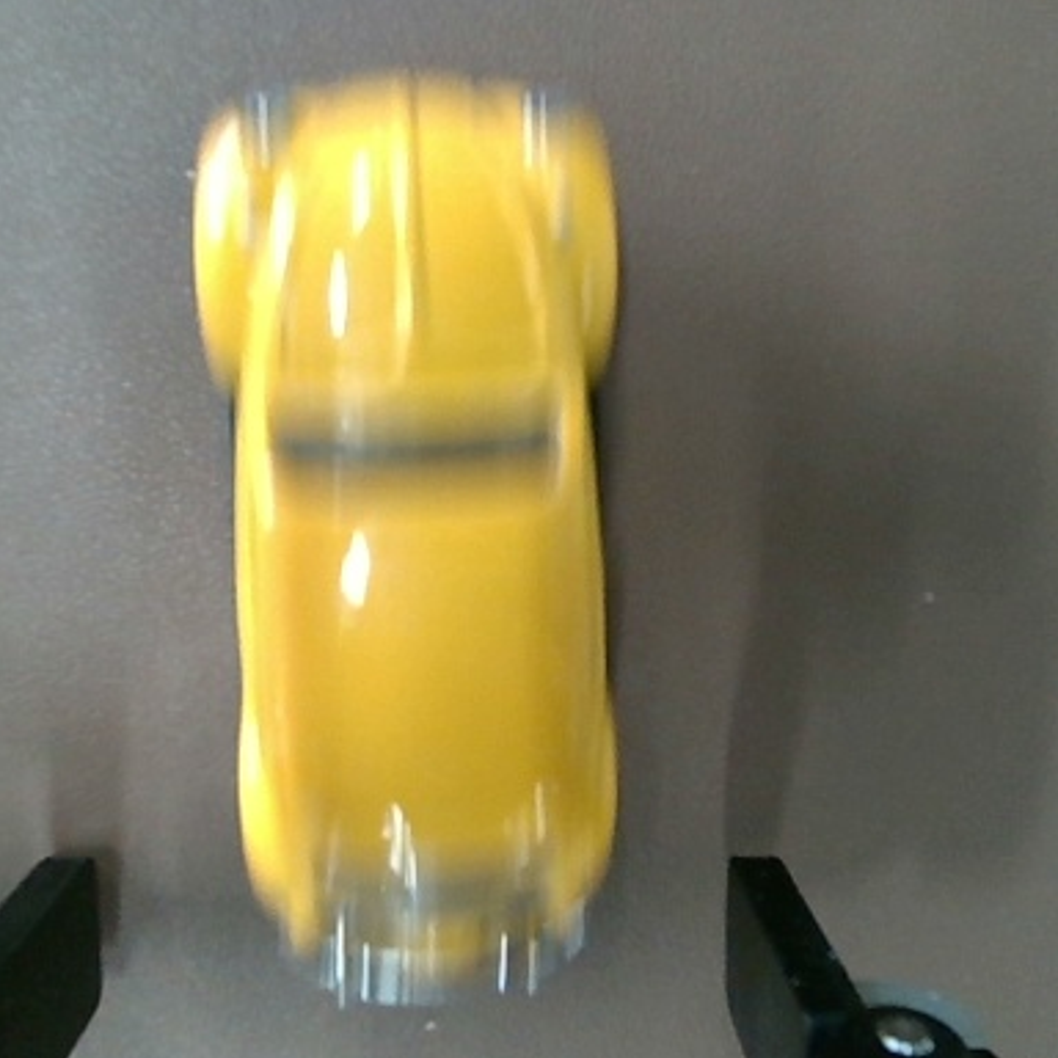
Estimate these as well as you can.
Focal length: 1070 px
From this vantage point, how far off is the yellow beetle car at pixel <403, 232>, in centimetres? 10.9 centimetres
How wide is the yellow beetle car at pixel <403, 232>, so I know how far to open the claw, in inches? 1.6 inches
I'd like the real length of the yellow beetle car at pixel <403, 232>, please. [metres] 0.126 metres
